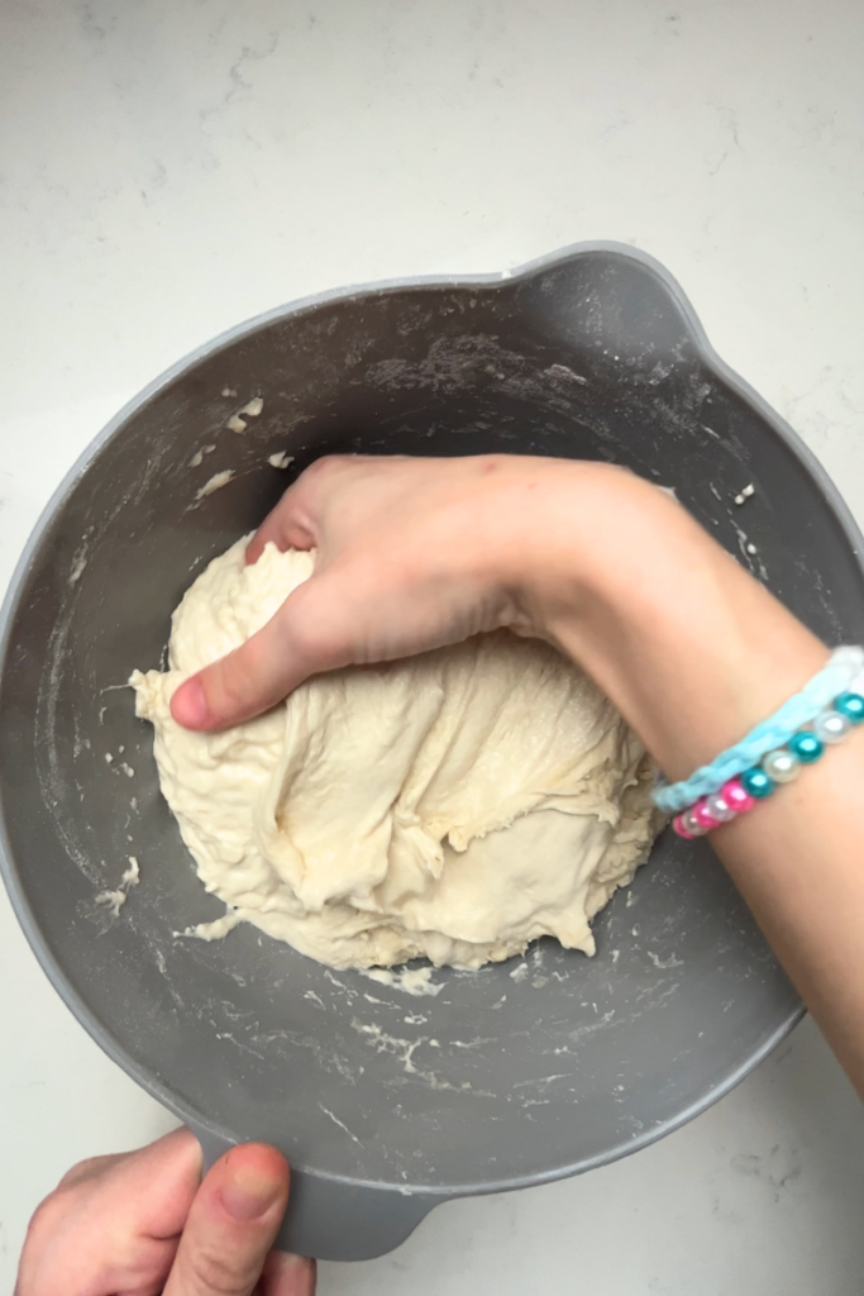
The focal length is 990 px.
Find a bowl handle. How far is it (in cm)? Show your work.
Pixel: (337, 1210)
Endpoints: (205, 1167), (410, 1234)
Size in the image = √((410 - 205)² + (1234 - 1167)²) = 216 px
Physical size ≈ 7.0 cm
Depth = focal length × physical size / size in the image = 990 × 7.0 / 216 = 32.1 cm
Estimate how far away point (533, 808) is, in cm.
39.9
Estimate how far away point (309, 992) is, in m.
0.411
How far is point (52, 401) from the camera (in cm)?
42.9
